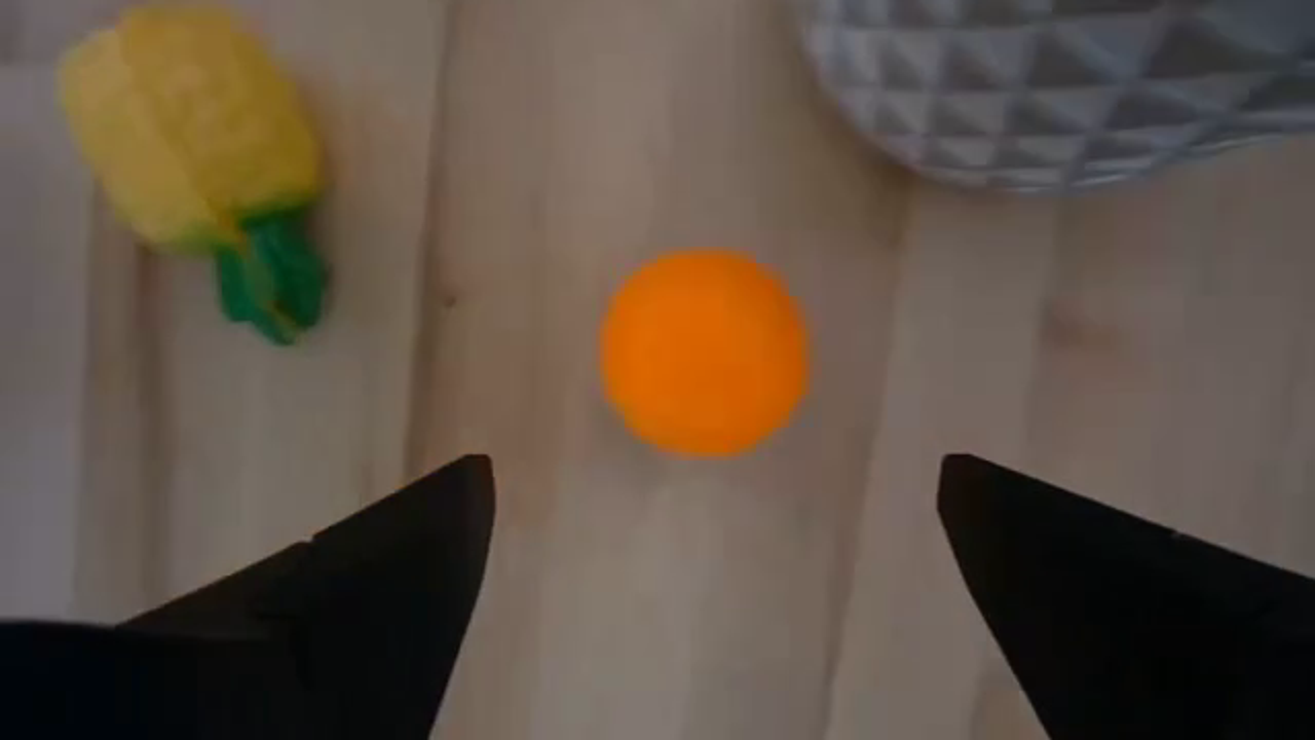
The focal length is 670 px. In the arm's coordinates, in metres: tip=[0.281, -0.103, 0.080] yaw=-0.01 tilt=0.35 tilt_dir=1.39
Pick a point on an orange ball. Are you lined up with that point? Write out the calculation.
Orange ball: pixel (703, 350)
Going straight down, the gripper lands at: (692, 455)
Offset right in the image: about 0.003 m
Offset up in the image: about 0.025 m
Image right, in the arm's axes = (cos(yaw), sin(yaw)) = (cos(-0.01), sin(-0.01)) = (1.000, -0.010)
Image up, in the arm's axes = (-sin(yaw), cos(yaw)) = (0.010, 1.000)
Move = offset right * image right + offset up * image up = 0.003 * (1.000, -0.010) + 0.025 * (0.010, 1.000) = (0.003, 0.025) m
Target = tip + move = (0.281, -0.103) + (0.003, 0.025) = (0.284, -0.078) m
Distance to move = sqrt(0.003^2 + 0.025^2) = 0.025 m
Lined up (within 0.02 m)? 0.025 >= 0.02, so no
